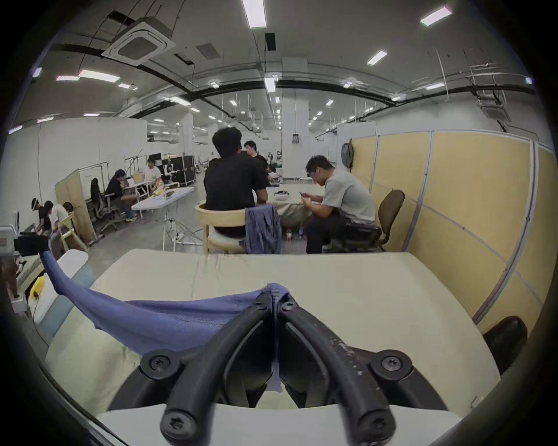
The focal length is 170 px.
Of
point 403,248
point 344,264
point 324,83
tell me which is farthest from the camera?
point 324,83

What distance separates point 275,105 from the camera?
19.292ft

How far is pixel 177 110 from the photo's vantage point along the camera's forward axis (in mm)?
5319

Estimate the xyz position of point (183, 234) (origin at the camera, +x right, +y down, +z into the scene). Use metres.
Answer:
(-1.341, 0.150, 2.059)

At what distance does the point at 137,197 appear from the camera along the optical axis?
2.547 m

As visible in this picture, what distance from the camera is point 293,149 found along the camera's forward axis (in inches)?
227.53

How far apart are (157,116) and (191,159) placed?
2933 millimetres

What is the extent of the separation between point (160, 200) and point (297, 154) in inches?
216.22

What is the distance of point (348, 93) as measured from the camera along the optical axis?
443.6 cm

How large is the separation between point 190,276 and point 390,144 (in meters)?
2.226

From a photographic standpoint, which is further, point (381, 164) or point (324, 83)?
point (324, 83)

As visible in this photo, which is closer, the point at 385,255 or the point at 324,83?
the point at 385,255

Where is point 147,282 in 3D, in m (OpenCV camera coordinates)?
(-0.669, 0.299, 0.627)

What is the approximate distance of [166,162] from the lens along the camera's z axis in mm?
5000

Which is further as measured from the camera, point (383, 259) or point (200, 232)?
point (200, 232)

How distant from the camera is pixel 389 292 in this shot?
59.7cm

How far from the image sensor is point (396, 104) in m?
4.327

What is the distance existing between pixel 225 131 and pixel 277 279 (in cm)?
92.4

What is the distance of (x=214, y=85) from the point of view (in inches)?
169.12

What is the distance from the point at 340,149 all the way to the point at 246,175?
9.230 ft

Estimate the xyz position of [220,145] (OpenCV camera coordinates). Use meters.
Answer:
(-0.376, -0.495, 0.935)

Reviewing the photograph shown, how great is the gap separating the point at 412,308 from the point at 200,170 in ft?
29.052

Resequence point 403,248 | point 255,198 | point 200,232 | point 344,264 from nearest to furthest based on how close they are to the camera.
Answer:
point 344,264
point 255,198
point 403,248
point 200,232
